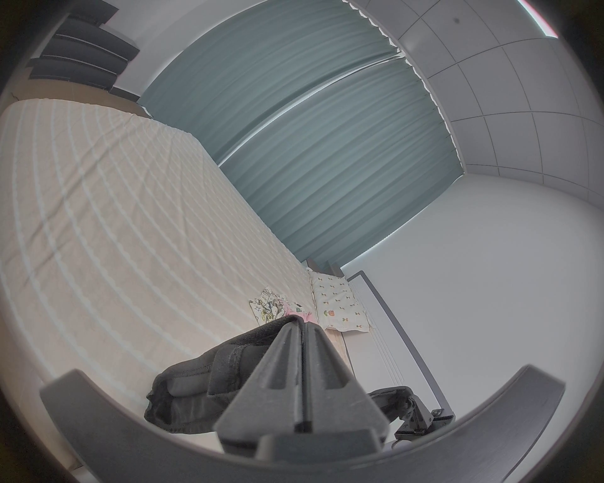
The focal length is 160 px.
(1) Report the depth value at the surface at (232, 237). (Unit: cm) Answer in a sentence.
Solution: The distance between the lens and the surface at (232, 237) is 79.2 centimeters.
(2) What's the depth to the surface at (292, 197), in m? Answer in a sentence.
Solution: The estimated depth of the surface at (292, 197) from the camera is 1.664 meters.
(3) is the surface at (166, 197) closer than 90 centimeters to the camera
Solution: yes
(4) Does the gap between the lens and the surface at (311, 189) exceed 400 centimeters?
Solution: no
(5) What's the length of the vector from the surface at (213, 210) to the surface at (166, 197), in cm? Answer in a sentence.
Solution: The distance of the surface at (213, 210) from the surface at (166, 197) is about 27.3 centimeters.
